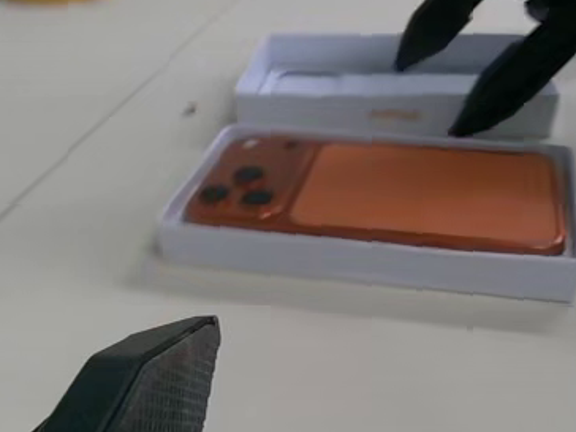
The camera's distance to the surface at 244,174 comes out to 30.3 centimeters.
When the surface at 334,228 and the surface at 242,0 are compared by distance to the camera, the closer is the surface at 334,228.
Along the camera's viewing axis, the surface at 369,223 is 25.9 centimeters out.
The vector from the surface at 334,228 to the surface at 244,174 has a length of 6.3 centimeters.
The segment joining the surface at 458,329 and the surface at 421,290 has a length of 2.8 centimeters.
